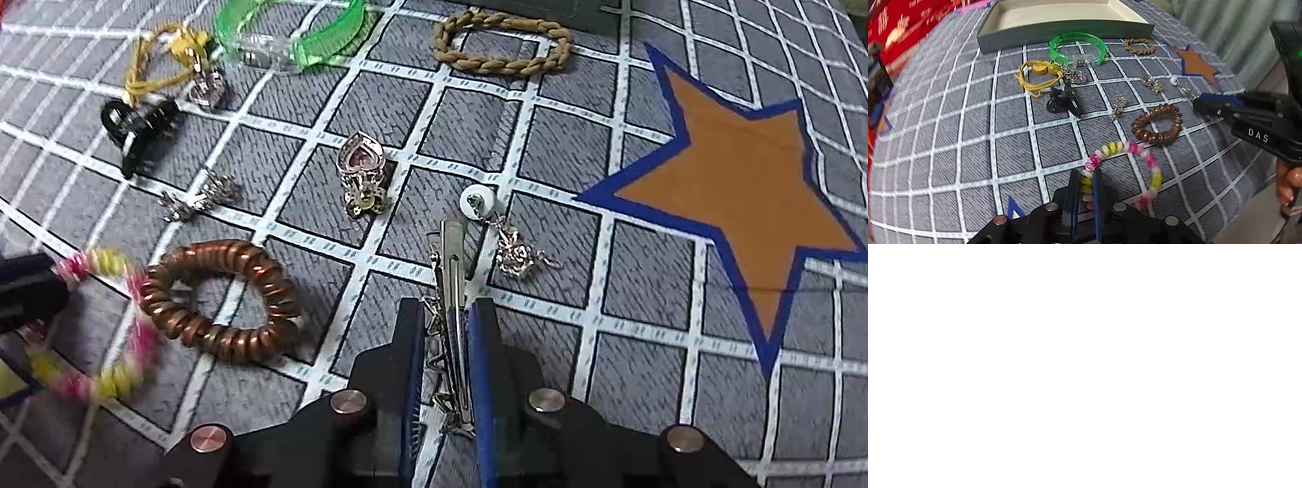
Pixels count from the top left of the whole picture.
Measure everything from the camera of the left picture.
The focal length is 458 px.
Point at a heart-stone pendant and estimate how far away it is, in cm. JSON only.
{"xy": [363, 168], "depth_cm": 16.4}
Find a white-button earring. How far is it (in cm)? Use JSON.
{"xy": [478, 202], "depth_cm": 15.9}
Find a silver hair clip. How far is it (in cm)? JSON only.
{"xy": [451, 279], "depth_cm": 13.8}
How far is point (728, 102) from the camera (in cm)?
19.2
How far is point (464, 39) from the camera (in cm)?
20.4
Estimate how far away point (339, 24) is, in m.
0.194
